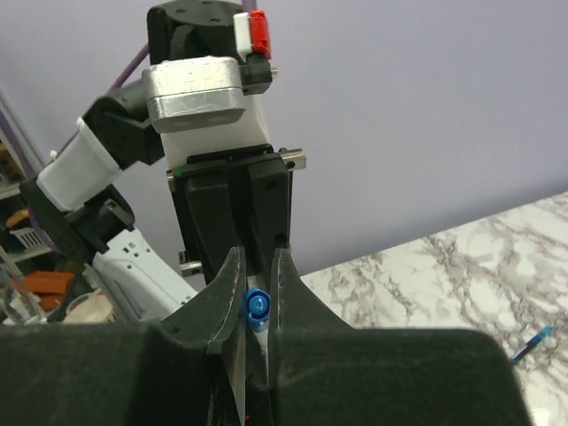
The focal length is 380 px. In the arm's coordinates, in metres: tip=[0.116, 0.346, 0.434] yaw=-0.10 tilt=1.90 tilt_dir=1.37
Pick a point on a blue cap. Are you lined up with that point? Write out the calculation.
Blue cap: at (255, 314)
Spot straight below the gripper: below the image
Offset right in the image ≈ 0.000 m
Offset up in the image ≈ -0.034 m, after correcting for the viewing angle (in raw pixels, the point is above the landing spot)
Image right, in the arm's axes = (cos(yaw), sin(yaw)) = (cos(-0.10), sin(-0.10)) = (0.995, -0.100)
Image up, in the arm's axes = (-sin(yaw), cos(yaw)) = (0.100, 0.995)
Move = offset right × image right + offset up × image up = 0.000 × (0.995, -0.100) + (-0.034) × (0.100, 0.995) = (-0.003, -0.034) m
Goal = tip + move = (0.116, 0.346) + (-0.003, -0.034) = (0.113, 0.312) m
Distance to move = √((-0.003)² + (-0.034)²) = 0.034 m
Lined up (within 0.02 m)? 0.034 ≥ 0.02, so no
